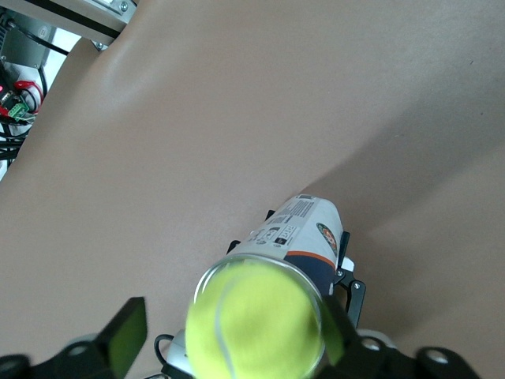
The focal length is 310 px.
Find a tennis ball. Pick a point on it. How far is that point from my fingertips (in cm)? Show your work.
Where the fingertips would meet: at (234, 302), depth ≈ 16.4 cm
Tennis ball: at (253, 324), depth ≈ 13.7 cm
Forward = object depth − fingertip depth = 13.7 − 16.4 = -2.7 cm
Right of the fingertips ≈ 1.1 cm
Down from the fingertips ≈ 0.0 cm
Total distance = √(forward² + right² + down²) = √((-2.7)² + 1.1² + 0.0²) = 2.9 cm
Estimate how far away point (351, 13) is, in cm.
31.0
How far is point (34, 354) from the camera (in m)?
0.552
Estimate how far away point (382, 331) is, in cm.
35.0
